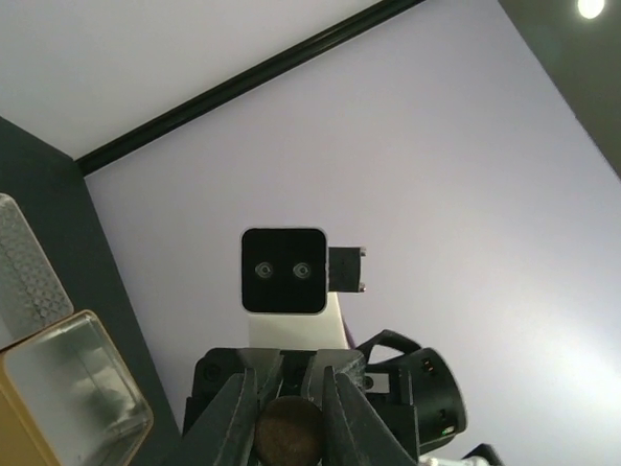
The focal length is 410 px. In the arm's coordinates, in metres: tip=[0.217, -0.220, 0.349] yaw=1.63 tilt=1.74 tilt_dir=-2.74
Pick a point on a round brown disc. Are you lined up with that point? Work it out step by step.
Round brown disc: at (290, 425)
Where the gripper would land if lowered vertically: left of the image
Gap right in the image: about 0.000 m
Gap up in the image: about -0.015 m
Image right, in the arm's axes = (cos(yaw), sin(yaw)) = (cos(1.63), sin(1.63)) = (-0.059, 0.998)
Image up, in the arm's axes = (-sin(yaw), cos(yaw)) = (-0.998, -0.059)
Move = gap right * image right + gap up * image up = 0.000 * (-0.059, 0.998) + (-0.015) * (-0.998, -0.059) = (0.015, 0.001) m
New position = tip + move = (0.217, -0.220) + (0.015, 0.001) = (0.232, -0.219) m
Distance to move = sqrt(0.015^2 + 0.001^2) = 0.015 m
Lined up (within 0.02 m)? 0.015 < 0.02, so yes
